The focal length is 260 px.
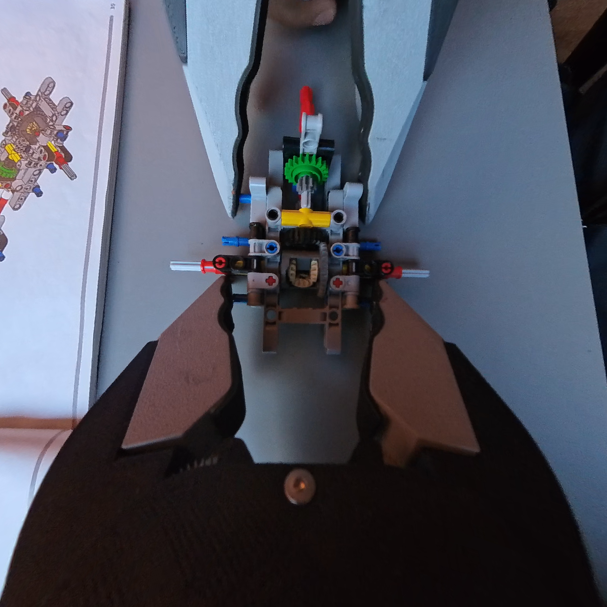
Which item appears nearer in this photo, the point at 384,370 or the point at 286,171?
the point at 384,370

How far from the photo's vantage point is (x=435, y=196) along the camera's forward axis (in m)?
0.16

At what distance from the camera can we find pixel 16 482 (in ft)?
0.40

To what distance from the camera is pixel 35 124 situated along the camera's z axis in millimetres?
155

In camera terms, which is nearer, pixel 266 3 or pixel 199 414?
pixel 199 414

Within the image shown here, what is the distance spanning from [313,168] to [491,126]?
0.13m

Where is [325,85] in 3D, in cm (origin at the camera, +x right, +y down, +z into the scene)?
(1.4, -13.6, 16.3)

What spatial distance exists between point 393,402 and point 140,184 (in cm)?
17.9

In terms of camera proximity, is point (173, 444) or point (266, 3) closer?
point (173, 444)

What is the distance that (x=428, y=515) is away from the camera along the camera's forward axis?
0.151 feet

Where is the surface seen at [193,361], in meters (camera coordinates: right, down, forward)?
(-0.034, 0.018, 0.082)

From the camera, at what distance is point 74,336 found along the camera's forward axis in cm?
14.4

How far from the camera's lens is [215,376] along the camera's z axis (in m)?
0.08

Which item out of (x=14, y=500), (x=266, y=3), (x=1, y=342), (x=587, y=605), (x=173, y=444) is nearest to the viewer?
(x=587, y=605)

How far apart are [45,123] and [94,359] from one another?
0.14 m

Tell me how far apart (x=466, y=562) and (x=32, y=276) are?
214 millimetres

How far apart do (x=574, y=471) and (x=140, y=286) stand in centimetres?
26.5

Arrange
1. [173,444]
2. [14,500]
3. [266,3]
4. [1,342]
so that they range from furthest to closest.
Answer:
[1,342]
[14,500]
[266,3]
[173,444]

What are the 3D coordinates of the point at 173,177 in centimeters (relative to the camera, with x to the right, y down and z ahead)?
(-7.8, -7.6, 15.8)

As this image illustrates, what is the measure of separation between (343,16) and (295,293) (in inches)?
7.08

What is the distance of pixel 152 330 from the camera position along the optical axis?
150mm

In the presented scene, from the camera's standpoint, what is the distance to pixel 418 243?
0.510ft

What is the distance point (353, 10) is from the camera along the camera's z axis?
97 millimetres
